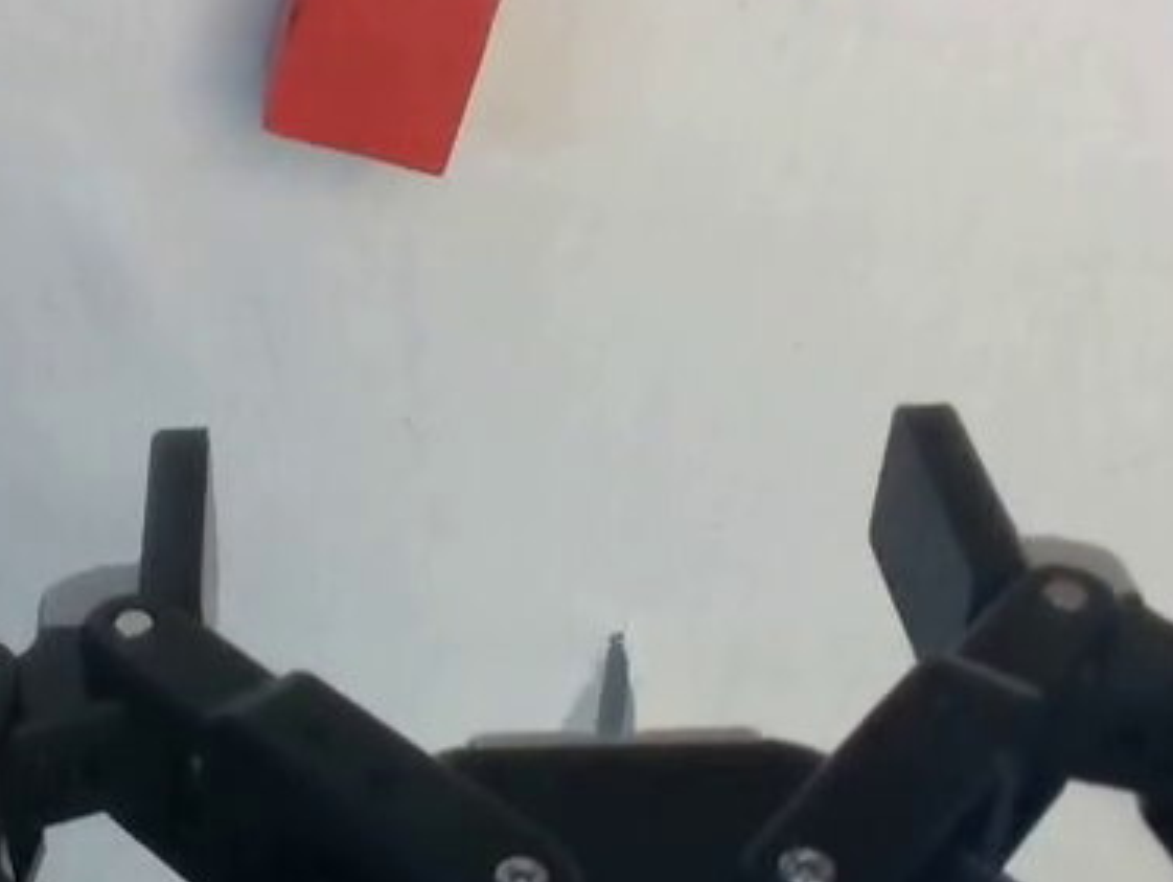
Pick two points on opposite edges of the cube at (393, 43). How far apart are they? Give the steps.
True span ~ 5.2 cm
Edges: (277, 20), (482, 62)
Span in the image = sqrt((482 - 277)**2 + (62 - 20)**2) = 209 px
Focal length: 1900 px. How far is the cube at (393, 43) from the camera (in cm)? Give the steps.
Distance = focal length * true span / span in the image = 1900 * 5.2 / 209 = 47.3 cm
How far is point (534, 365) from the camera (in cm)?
58.7
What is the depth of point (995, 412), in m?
0.595
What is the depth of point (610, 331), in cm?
57.9
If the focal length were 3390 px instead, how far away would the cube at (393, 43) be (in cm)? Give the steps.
Distance = focal length * true span / span in the image = 3390 * 5.2 / 209 = 84.3 cm
